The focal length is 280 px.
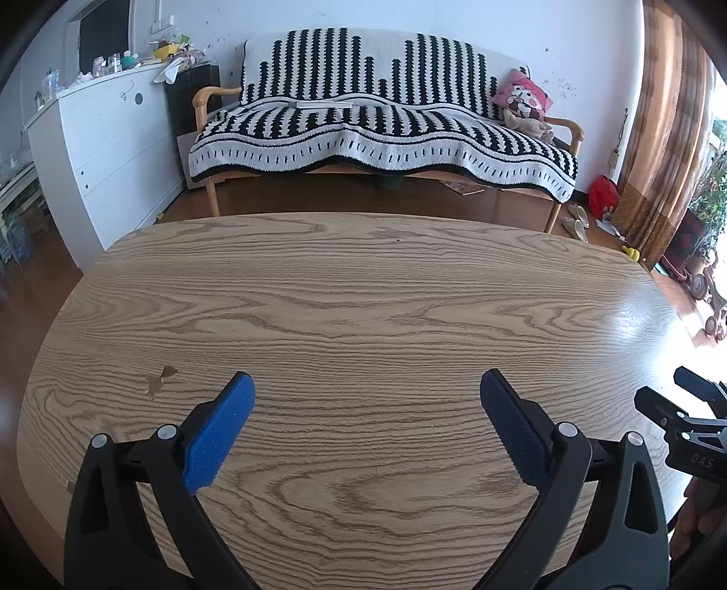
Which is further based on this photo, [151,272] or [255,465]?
[151,272]

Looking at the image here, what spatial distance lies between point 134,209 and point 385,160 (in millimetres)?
1227

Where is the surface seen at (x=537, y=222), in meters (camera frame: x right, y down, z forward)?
(1.011, -0.419, 1.374)

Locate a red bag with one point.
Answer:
(602, 195)

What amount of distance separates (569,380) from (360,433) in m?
0.23

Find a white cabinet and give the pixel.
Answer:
(108, 154)

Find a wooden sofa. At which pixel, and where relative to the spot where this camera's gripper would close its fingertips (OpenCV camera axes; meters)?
(377, 122), offset (0.045, -0.634, 0.715)

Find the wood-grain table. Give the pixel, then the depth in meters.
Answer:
(363,290), 0.305 meters

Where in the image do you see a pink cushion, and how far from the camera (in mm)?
(523, 97), 998 mm

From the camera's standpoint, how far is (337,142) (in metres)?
0.85

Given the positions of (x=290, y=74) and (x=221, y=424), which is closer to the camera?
(x=221, y=424)

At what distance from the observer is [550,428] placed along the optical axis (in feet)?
0.21

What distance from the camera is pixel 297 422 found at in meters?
0.20

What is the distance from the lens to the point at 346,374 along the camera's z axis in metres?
0.23

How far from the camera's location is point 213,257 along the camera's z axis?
0.33m

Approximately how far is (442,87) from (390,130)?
0.64 metres

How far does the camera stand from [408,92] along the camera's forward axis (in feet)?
3.67

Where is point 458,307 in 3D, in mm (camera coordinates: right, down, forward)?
(102, 15, 295)

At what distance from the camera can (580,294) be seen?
32.4 centimetres

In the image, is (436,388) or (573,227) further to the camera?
(573,227)

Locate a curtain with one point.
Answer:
(659, 135)

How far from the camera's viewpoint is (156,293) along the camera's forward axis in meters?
0.28

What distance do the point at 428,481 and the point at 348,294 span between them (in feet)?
0.66
